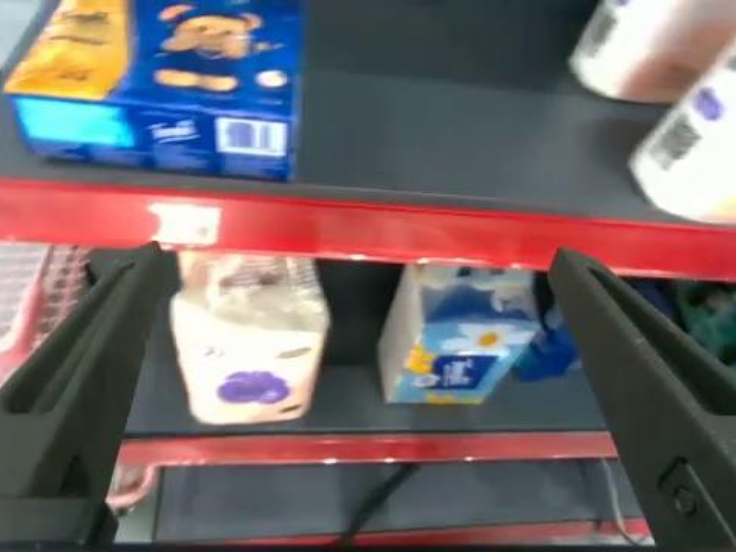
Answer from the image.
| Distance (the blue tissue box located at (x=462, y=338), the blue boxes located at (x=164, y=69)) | 41.0 centimeters. |
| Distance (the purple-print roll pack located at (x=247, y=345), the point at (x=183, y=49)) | 30.7 centimeters. |
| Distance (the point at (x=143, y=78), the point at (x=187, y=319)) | 28.5 centimeters. |
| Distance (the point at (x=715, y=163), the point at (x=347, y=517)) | 86.6 centimeters. |
